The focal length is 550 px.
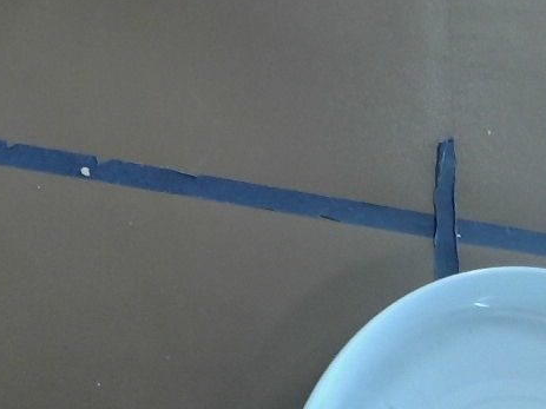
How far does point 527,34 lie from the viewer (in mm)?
267

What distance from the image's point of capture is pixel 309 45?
23.6 centimetres

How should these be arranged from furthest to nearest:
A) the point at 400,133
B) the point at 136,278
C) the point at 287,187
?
the point at 400,133 → the point at 287,187 → the point at 136,278

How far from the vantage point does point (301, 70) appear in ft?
0.756

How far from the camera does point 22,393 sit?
0.559 ft

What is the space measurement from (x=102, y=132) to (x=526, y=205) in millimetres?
175

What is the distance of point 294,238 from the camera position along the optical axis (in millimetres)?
206

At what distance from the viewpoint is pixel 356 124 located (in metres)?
0.228

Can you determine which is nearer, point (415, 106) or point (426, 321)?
point (426, 321)

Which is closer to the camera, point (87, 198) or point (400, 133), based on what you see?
point (87, 198)

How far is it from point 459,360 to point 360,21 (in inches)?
5.75

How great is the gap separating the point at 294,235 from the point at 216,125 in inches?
2.07

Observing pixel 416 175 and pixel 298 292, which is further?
pixel 416 175

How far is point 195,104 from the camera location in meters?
0.215

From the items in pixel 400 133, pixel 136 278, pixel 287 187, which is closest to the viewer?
pixel 136 278

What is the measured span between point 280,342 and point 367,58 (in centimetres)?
12.7

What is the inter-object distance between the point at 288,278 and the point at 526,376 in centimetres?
9.2

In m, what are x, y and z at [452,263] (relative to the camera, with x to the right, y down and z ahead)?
(0.070, 0.023, 0.221)

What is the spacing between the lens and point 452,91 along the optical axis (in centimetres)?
24.6

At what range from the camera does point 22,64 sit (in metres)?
0.206

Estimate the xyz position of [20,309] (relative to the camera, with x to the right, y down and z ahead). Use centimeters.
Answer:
(-8.3, 3.5, 17.7)

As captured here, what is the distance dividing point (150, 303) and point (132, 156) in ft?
0.182

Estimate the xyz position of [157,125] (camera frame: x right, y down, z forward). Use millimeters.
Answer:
(-45, -31, 209)
